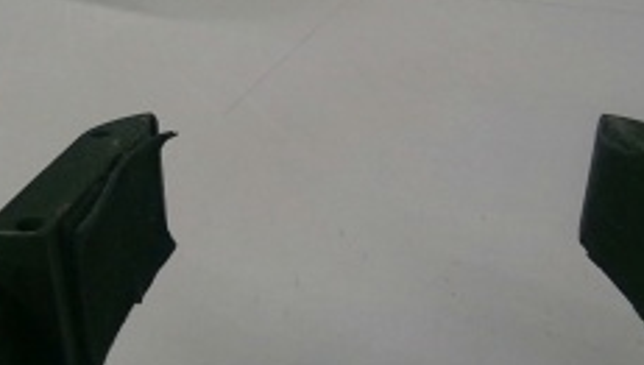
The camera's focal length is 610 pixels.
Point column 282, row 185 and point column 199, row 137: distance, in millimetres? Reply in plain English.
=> I'd say 47 mm.
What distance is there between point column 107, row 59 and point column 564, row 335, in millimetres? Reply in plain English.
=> Best guess: 237 mm.
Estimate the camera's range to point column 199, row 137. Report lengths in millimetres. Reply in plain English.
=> About 240 mm from the camera.
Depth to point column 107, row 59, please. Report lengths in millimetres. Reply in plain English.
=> Approximately 294 mm.
